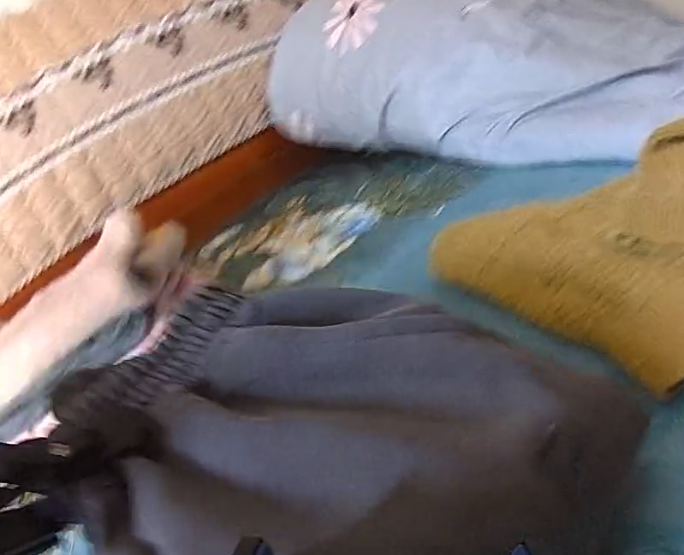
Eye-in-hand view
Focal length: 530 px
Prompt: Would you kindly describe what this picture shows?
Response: A slightly blurry view shows a hand near a dark garment with a gathered waistband, with a mustard-coloured knitted item, a pale blue floral bundle and a patterned beige textile around it on a teal surface.

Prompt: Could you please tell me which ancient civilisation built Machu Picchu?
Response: Machu Picchu was built by the Inca.

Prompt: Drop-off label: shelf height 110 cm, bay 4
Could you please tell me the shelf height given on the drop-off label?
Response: The shelf height on the label is 110 cm.

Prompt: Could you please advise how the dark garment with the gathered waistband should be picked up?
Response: Grip the fabric gently and lift slowly.

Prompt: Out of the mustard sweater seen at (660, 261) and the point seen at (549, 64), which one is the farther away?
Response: point seen at (549, 64)

